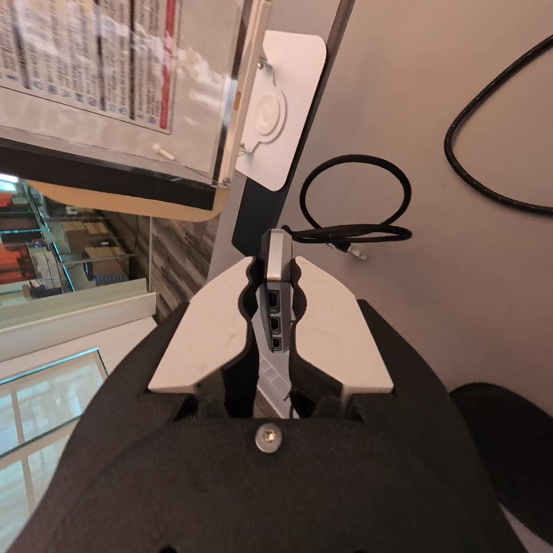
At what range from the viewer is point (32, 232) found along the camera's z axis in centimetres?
316.5

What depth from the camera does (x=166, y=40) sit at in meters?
0.23

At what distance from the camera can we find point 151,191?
315mm

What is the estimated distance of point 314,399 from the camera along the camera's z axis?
0.240 ft

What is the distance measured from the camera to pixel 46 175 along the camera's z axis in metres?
0.26

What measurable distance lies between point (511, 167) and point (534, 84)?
71 millimetres

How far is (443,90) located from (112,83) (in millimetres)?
356

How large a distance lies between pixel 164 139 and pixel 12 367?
3447mm

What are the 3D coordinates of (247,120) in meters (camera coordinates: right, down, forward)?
(-0.057, -0.303, 0.451)

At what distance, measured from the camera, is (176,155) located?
298 millimetres

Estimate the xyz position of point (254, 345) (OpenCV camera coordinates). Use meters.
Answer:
(-0.008, 0.024, 0.082)

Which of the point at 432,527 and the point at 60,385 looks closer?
the point at 432,527

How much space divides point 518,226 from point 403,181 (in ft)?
0.41

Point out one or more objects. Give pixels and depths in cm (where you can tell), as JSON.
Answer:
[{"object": "grey HDMI switch", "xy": [276, 287], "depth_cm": 12.3}, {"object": "grey table", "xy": [419, 119], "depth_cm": 28.0}, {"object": "clear plug", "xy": [356, 253]}, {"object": "short black braided cable", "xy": [353, 206]}]

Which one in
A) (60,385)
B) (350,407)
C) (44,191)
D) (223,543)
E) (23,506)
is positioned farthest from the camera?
(60,385)

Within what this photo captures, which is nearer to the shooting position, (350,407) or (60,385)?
(350,407)

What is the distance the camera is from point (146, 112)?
0.26m

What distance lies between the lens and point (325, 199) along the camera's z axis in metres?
0.38
